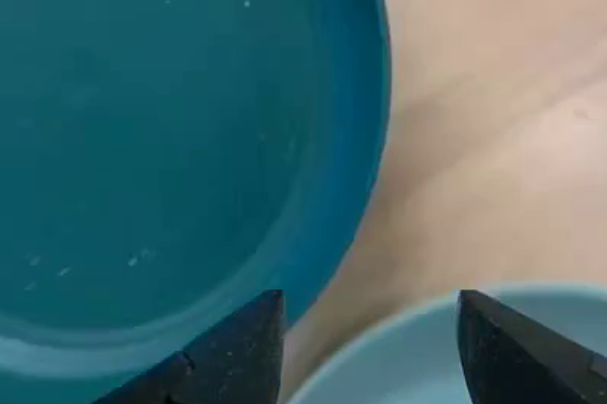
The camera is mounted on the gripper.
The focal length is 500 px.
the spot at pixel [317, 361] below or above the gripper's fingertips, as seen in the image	below
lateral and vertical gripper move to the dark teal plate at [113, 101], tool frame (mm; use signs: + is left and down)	81, -39
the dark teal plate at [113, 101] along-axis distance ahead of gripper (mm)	67
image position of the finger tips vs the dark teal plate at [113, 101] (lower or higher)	lower
